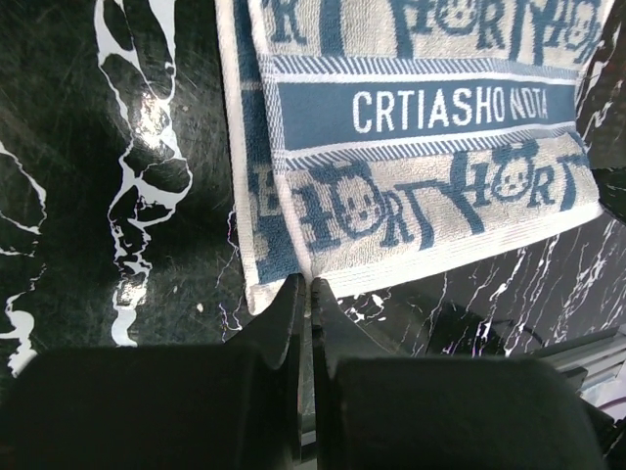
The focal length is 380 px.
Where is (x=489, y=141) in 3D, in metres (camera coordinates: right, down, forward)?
(0.096, -0.053, 0.209)

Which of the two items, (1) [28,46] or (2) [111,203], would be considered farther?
(2) [111,203]

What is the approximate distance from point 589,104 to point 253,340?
13.03 inches

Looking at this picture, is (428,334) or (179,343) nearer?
(179,343)

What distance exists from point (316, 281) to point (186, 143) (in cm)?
7.2

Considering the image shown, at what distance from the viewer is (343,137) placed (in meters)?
0.166

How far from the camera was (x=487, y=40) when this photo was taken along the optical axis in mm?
193

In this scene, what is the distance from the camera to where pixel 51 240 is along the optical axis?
128 millimetres

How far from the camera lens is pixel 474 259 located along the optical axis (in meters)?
0.210

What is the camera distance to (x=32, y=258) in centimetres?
12.7

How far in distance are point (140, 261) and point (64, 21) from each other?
0.082 metres

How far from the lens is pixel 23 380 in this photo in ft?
0.108

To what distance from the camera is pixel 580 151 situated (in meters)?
0.247

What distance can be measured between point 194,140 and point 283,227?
0.051 m

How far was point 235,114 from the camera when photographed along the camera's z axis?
0.144 metres

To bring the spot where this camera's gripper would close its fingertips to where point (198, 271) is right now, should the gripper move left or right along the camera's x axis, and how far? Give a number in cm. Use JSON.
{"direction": "left", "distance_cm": 4.8}

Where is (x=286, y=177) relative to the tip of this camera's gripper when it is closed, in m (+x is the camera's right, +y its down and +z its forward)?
(-0.010, -0.044, 0.007)

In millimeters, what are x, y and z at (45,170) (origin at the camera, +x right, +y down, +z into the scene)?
(-86, -22, 121)

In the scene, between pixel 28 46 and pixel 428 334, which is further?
pixel 428 334

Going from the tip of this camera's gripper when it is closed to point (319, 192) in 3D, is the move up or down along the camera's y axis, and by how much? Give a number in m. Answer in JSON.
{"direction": "up", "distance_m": 0.039}

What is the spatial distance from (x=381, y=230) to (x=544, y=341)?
0.350 meters

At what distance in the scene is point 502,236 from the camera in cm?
21.5

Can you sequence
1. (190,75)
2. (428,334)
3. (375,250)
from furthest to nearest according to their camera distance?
(428,334) → (375,250) → (190,75)

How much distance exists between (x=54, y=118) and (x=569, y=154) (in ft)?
0.901

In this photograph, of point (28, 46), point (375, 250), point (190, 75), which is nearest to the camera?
point (28, 46)

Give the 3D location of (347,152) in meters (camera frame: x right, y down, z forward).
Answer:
(0.015, -0.038, 0.169)

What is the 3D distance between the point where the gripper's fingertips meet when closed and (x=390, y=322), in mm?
118
